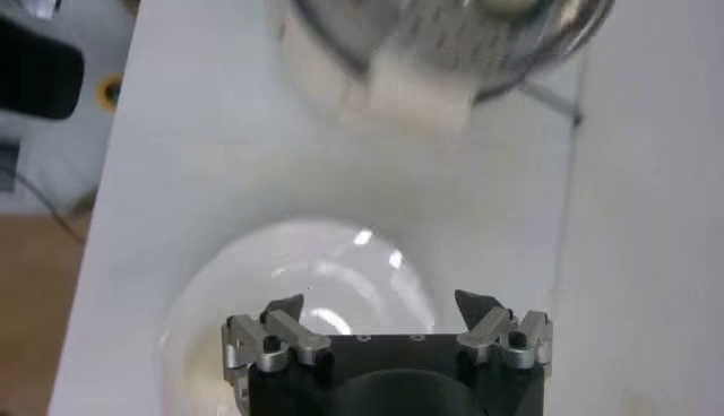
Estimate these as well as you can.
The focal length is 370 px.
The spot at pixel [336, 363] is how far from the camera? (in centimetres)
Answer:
15.0 cm
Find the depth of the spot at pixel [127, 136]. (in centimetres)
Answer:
39.2 cm
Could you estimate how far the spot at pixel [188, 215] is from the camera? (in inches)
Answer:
16.0 in
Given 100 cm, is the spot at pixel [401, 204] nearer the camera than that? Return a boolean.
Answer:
true
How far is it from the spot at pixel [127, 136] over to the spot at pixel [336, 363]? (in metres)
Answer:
0.370 m
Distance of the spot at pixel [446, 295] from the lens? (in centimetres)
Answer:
48.8 cm
